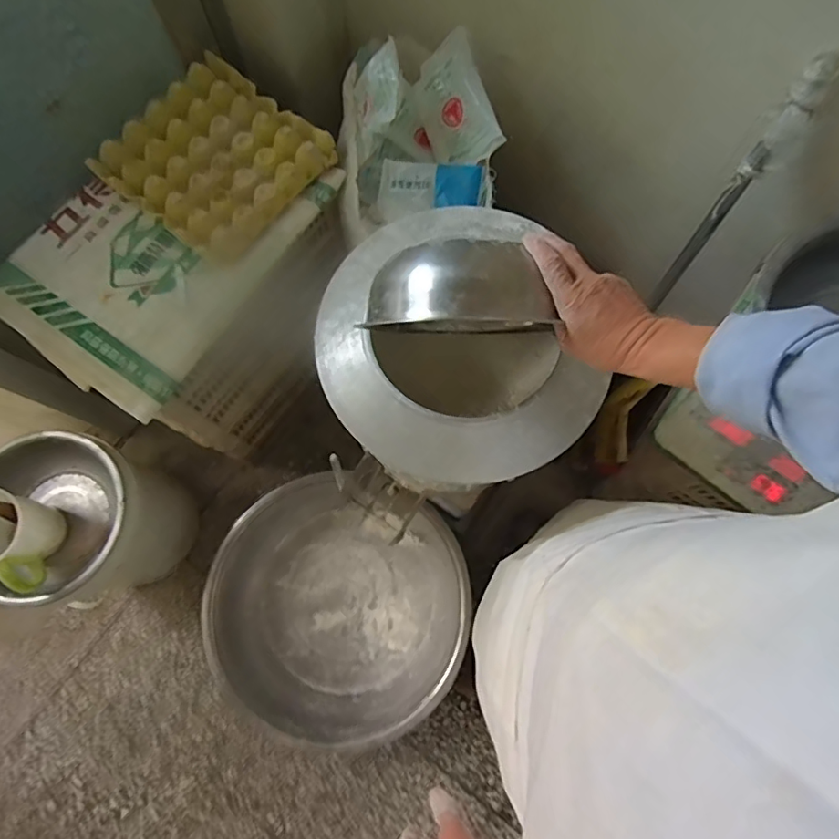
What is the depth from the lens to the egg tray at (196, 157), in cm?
85.7
